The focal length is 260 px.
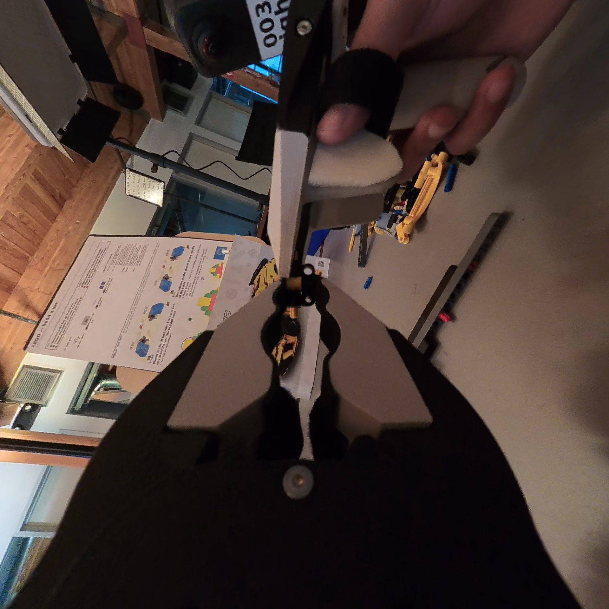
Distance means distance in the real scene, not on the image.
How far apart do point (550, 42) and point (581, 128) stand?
85 mm

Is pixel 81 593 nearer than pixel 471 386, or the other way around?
pixel 81 593

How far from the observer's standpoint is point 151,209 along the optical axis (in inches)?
157.22

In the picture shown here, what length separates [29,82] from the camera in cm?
50.7

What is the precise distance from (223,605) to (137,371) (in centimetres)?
52.1

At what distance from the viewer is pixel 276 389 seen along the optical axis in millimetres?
73

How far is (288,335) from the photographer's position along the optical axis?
444mm

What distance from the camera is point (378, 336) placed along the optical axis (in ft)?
0.302

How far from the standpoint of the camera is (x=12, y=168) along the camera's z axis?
2414mm

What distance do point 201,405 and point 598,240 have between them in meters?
0.181

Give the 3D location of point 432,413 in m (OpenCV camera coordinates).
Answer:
(0.033, 0.028, 0.067)

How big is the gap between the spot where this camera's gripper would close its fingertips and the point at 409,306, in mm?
132

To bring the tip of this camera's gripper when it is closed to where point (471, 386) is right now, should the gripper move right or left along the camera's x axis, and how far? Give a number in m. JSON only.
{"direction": "right", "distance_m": 0.105}

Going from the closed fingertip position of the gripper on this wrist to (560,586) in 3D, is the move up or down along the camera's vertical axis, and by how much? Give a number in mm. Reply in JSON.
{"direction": "down", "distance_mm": 60}

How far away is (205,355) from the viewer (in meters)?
0.084

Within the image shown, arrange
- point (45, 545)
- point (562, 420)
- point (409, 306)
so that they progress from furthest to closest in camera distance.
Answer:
1. point (45, 545)
2. point (409, 306)
3. point (562, 420)

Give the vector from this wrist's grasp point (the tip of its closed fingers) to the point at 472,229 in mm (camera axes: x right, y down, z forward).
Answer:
(125, -42, 38)

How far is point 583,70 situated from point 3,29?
0.822m

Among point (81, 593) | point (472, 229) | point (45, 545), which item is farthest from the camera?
point (45, 545)

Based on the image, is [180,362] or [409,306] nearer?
[180,362]

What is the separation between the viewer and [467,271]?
179 millimetres

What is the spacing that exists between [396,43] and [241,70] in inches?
188.12

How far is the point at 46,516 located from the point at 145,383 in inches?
159.54

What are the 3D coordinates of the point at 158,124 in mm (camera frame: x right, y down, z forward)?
(-2528, -3103, 4412)

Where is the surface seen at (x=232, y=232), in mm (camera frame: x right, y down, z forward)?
(-1243, -1249, 4441)

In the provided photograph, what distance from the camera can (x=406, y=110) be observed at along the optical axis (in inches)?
5.30

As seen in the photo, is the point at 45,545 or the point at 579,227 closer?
the point at 579,227
